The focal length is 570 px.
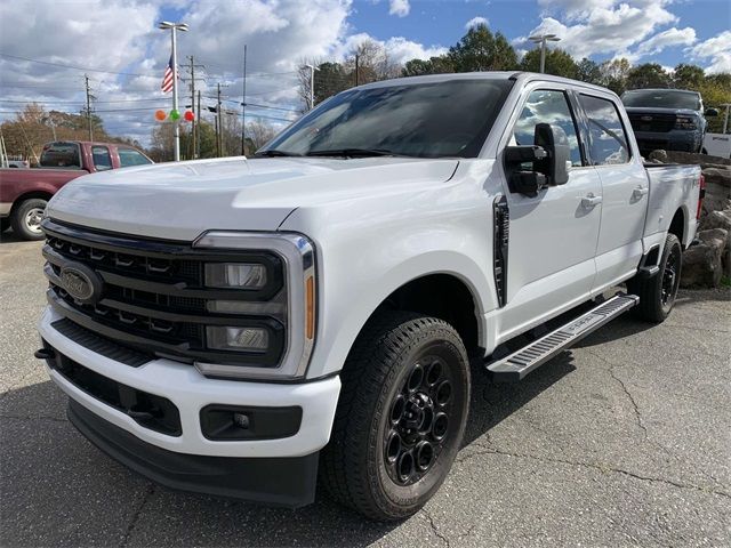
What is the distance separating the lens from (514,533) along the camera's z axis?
2396 millimetres

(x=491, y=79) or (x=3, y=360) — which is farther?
(x=3, y=360)

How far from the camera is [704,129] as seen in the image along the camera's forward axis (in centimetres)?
1186

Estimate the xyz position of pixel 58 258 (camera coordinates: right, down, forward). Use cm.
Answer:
(-130, -7, 243)

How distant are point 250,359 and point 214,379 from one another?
0.15 meters

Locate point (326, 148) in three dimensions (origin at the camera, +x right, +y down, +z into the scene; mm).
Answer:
(-233, -741, 3393)

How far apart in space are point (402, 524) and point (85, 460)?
1641mm

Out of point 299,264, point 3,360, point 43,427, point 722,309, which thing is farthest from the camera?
point 722,309

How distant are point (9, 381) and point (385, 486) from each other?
9.69 feet

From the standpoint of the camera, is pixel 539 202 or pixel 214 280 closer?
pixel 214 280

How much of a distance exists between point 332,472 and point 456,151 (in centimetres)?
169

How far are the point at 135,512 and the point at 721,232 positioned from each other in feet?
25.2

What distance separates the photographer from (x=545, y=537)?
238 centimetres

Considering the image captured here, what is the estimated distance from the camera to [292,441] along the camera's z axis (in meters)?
1.94

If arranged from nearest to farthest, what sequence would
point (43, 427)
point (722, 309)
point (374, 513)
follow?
point (374, 513) → point (43, 427) → point (722, 309)

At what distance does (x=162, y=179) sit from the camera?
2.35 metres

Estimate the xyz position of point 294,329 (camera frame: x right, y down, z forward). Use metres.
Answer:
(-0.23, 0.18, 1.87)

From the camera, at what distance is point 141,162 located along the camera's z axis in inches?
465

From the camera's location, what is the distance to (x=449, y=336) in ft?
8.13

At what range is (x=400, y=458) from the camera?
241cm

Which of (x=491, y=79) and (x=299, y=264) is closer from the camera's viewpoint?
(x=299, y=264)

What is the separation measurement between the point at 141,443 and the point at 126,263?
2.22 feet

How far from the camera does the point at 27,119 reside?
75.7 meters
